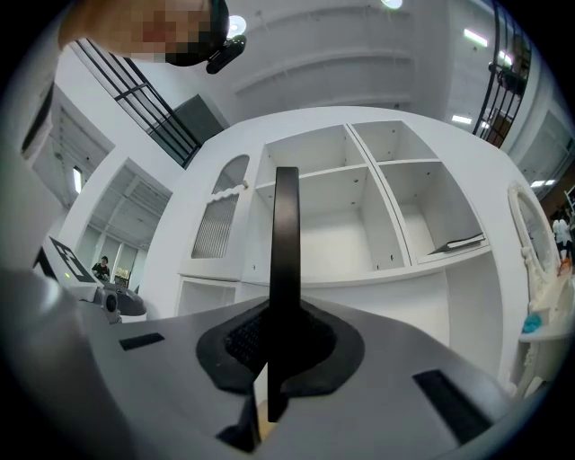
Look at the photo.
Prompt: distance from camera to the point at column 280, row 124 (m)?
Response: The point at column 280, row 124 appears at a camera distance of 1.33 m.

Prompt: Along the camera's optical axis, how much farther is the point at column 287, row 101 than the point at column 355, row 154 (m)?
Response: The point at column 287, row 101 is farther from the camera than the point at column 355, row 154 by 1.87 m.

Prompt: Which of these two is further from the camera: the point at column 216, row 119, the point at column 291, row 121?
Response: Of the point at column 216, row 119 and the point at column 291, row 121, the one sitting further away is the point at column 216, row 119.

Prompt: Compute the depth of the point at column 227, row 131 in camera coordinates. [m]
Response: Relative to the camera, the point at column 227, row 131 sits at a depth of 1.96 m.

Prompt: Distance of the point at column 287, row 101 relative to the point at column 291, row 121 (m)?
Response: Straight-line distance, the point at column 291, row 121 to the point at column 287, row 101: 1.89 m.

